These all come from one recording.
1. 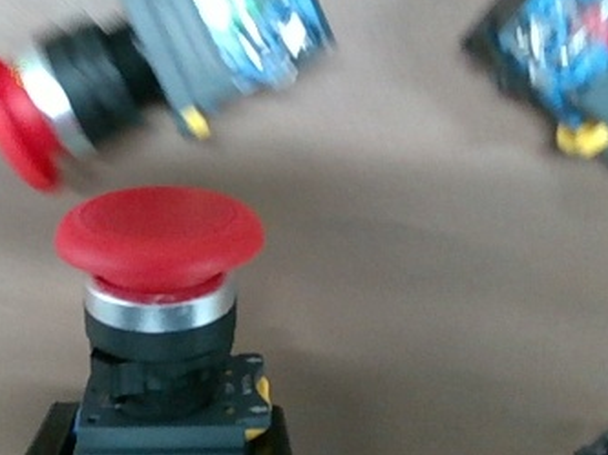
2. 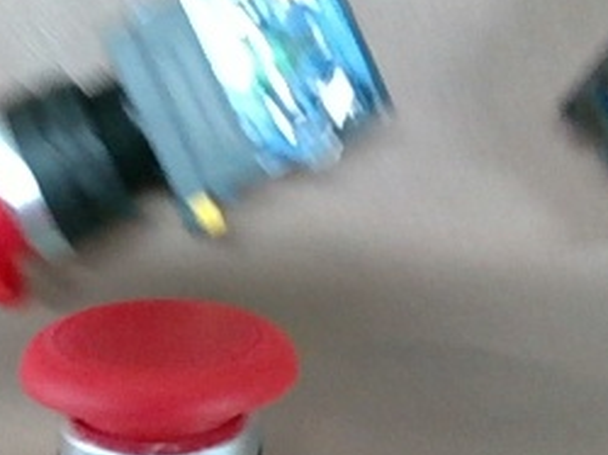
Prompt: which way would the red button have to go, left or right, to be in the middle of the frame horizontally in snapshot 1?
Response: Right

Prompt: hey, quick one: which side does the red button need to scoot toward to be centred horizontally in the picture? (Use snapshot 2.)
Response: Right

